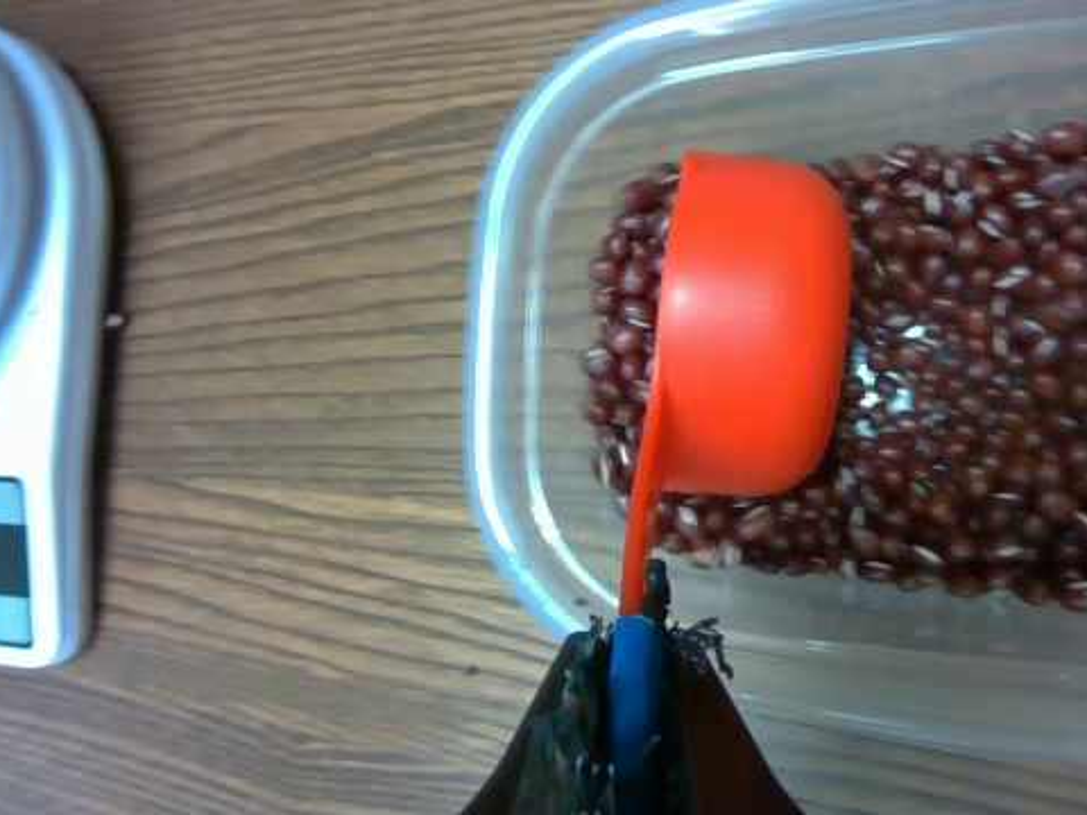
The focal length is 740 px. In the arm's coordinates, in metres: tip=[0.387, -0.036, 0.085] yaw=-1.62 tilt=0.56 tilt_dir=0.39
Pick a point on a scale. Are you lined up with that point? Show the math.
Scale: pixel (19, 150)
Where the gripper would land: (751, 570)
Offset right in the picture: about -0.227 m
Offset up in the picture: about 0.122 m
Picture right, in the arm's axes = (cos(yaw), sin(yaw)) = (cos(-1.62), sin(-1.62)) = (-0.049, -0.999)
Picture up, in the arm's axes = (-sin(yaw), cos(yaw)) = (0.999, -0.049)
Move = offset right * picture right + offset up * picture up = -0.227 * (-0.049, -0.999) + 0.122 * (0.999, -0.049) = (0.133, 0.221) m
Target = tip + move = (0.387, -0.036) + (0.133, 0.221) = (0.520, 0.185) m
Length of the move = sqrt(0.133^2 + 0.221^2) = 0.258 m
Lined up (within 0.02 m)? 0.258 >= 0.02, so no
